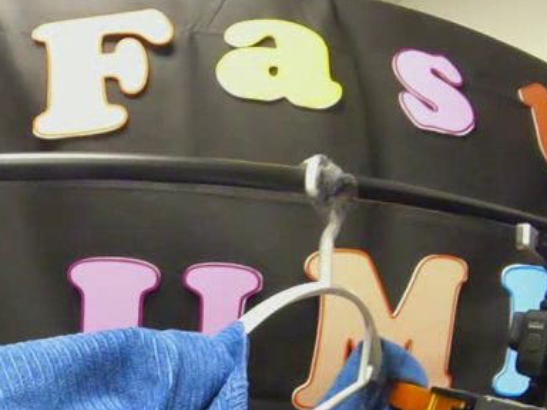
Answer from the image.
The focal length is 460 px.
### Estimate how far from the lens the black rail @ column 133, row 171 is. Tell me briefly.
I'd say 0.234 meters.

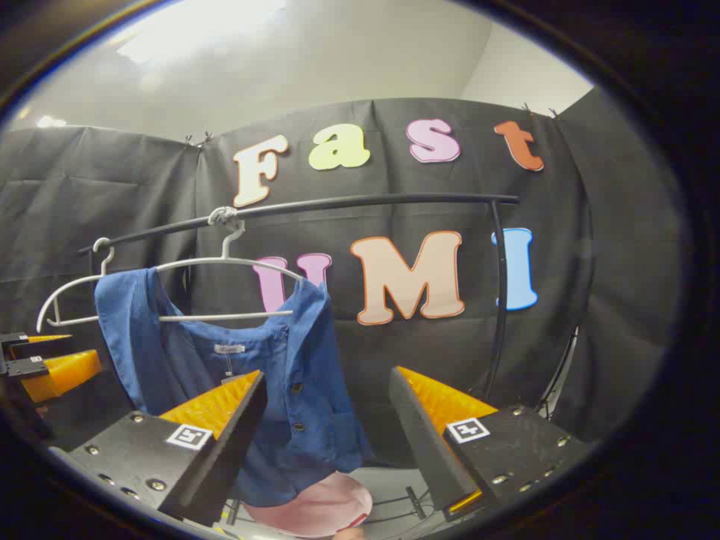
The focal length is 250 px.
### Estimate how far from the lens the dark clothes rail @ column 367, row 201 is. Tell me briefly.
I'd say 0.365 meters.

